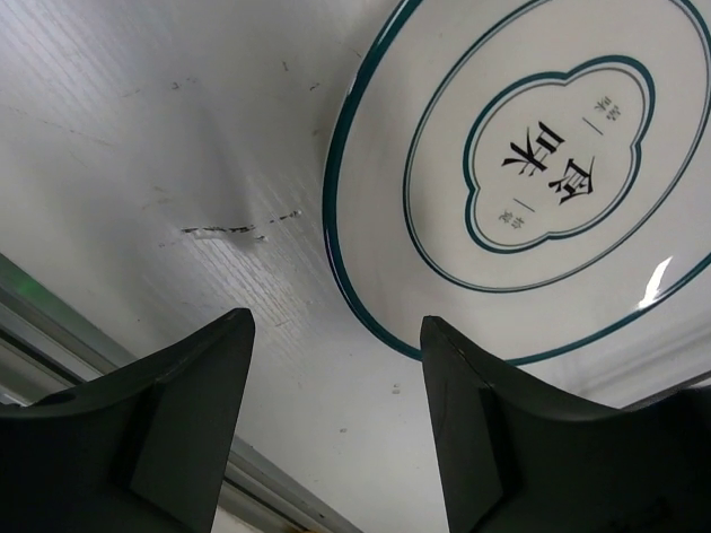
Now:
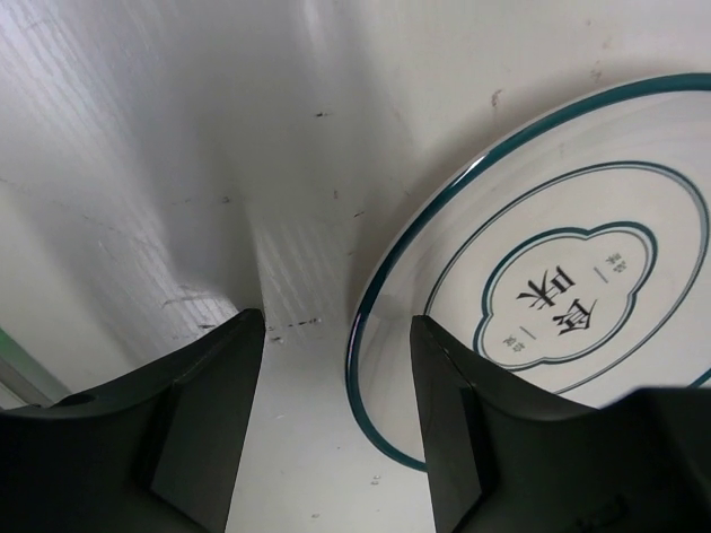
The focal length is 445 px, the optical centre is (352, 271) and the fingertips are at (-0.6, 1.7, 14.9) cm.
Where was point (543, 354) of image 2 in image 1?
[547, 228]
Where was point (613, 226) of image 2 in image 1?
[595, 63]
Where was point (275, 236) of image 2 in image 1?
[235, 122]
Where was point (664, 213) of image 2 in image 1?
[653, 40]
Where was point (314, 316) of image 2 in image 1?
[293, 209]
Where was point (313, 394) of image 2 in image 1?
[311, 298]
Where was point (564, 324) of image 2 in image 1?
[564, 190]
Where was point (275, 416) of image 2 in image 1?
[278, 324]
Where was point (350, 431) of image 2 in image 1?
[358, 336]
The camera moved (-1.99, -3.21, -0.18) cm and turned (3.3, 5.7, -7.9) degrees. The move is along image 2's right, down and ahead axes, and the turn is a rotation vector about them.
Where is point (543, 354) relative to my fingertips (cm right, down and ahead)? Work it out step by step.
In image 1: (547, 228)
Lens distortion: small
Without the rotation = (547, 228) rotated by (-3.3, -5.7, 7.9) degrees = (498, 278)
Shift in y = 278 - 354 = -76 px
Pixels from centre = 278 - 271 = 7 px
Depth = (focal length * move down - pixels from centre * move ahead) / shift = (445 * (-3.21) - 7 * (-0.18)) / (-76) = (-1428.45 - (-1.26)) / (-76) = -1427.19 / (-76) = 18.8 cm
Right of the camera = (x - centre x) * depth / focal length = (543 - 352) * 18.8 / 445 = 8.1 cm
Down from the camera = (y - centre y) * depth / focal length = (354 - 271) * 18.8 / 445 = 3.5 cm
Offset = (right, down, depth) - fingertips = (8.1, 3.5, 18.8) - (-0.6, 1.7, 14.9) = (8.7, 1.8, 3.9) cm
Between the fingers? no
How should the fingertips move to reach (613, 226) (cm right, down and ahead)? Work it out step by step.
In image 1: (595, 63)
Lens distortion: small
Without the rotation = (595, 63) rotated by (-3.3, -5.7, 7.9) degrees = (558, 132)
Shift in y = 132 - 226 = -94 px
Pixels from centre = 132 - 271 = -139 px
Depth = (focal length * move down - pixels from centre * move ahead) / shift = (445 * (-3.21) - (-139) * (-0.18)) / (-94) = (-1428.45 - 25.02) / (-94) = -1453.47 / (-94) = 15.5 cm
Right of the camera = (x - centre x) * depth / focal length = (613 - 352) * 15.5 / 445 = 9.1 cm
Down from the camera = (y - centre y) * depth / focal length = (226 - 271) * 15.5 / 445 = -1.6 cm
Offset = (right, down, depth) - fingertips = (9.1, -1.6, 15.5) - (-0.6, 1.7, 14.9) = (9.7, -3.3, 0.6) cm
Between the fingers? no
